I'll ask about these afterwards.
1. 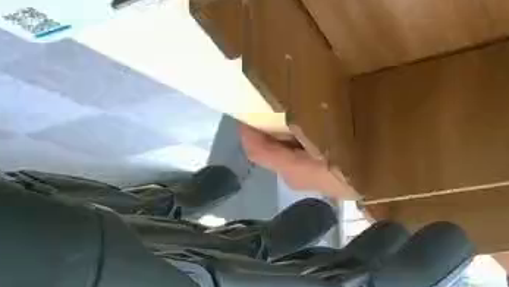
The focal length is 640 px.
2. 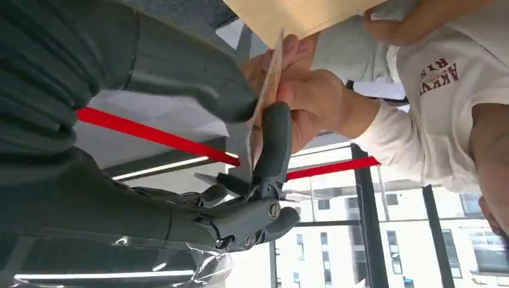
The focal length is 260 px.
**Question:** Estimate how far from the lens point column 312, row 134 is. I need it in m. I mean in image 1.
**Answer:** 0.217 metres

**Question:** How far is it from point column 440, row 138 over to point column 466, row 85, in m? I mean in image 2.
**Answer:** 0.114 metres

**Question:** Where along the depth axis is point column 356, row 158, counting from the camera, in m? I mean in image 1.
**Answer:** 0.237 metres

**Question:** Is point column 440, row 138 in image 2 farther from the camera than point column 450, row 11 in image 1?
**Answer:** yes

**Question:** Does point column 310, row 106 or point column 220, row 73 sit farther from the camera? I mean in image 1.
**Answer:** point column 220, row 73

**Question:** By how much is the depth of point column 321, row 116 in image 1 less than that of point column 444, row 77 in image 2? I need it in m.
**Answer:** 0.318 metres

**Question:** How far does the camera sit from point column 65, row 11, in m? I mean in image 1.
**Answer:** 0.278 metres

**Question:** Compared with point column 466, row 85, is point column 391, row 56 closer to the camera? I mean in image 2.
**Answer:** no

